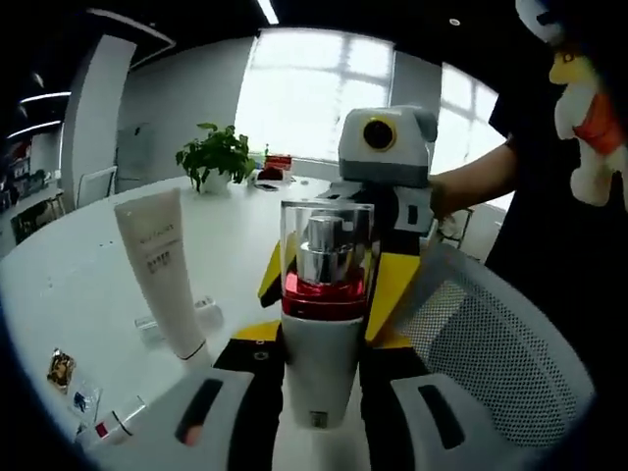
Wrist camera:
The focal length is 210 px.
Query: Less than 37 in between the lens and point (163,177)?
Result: no
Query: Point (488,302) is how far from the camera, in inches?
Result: 5.6 in
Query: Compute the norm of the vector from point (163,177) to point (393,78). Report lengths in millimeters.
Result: 3297 mm
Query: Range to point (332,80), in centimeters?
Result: 195.2 cm
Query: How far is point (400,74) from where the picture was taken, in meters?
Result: 1.817 m
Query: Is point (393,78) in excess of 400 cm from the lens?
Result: no
